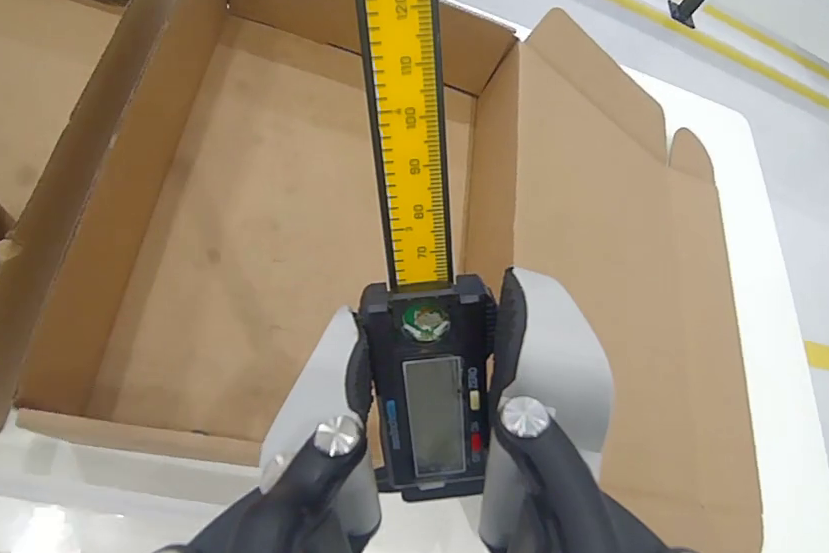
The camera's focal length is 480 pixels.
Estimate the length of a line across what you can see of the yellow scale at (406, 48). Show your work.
True size: about 1.6 cm
Endpoints: (362, 52), (439, 46)
Size in pixels = sqrt((439 - 362)^2 + (52 - 46)^2) = 77 px
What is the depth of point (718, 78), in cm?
206.0
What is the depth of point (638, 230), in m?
0.379
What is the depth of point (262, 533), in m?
0.070
